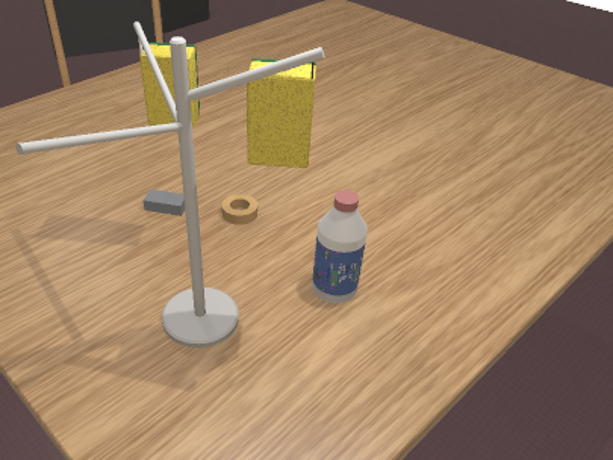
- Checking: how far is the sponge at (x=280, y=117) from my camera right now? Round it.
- approx. 57 cm
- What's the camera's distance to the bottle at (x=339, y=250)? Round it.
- approx. 74 cm
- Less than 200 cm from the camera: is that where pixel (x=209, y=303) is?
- yes
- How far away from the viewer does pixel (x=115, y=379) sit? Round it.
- approx. 68 cm
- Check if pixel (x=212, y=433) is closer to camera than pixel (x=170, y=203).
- yes
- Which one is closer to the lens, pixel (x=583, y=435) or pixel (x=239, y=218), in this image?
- pixel (x=239, y=218)
